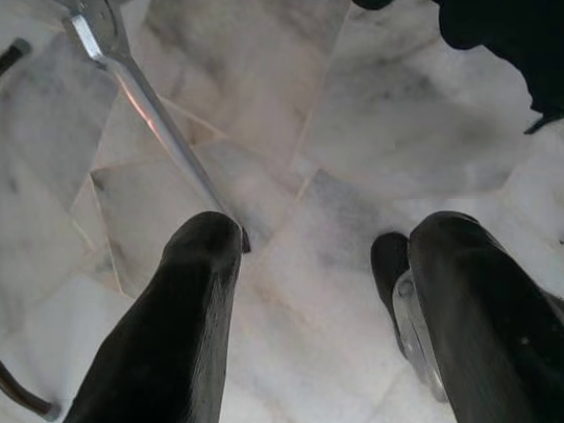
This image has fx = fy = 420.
The distance from the camera to point (x=413, y=195) is 59 centimeters.
In camera coordinates, point (x=270, y=308) has a depth of 62 centimeters.
The estimated depth of point (x=23, y=418) from the camera is 69 centimeters.
Point (x=386, y=115) sits 60 centimeters from the camera.
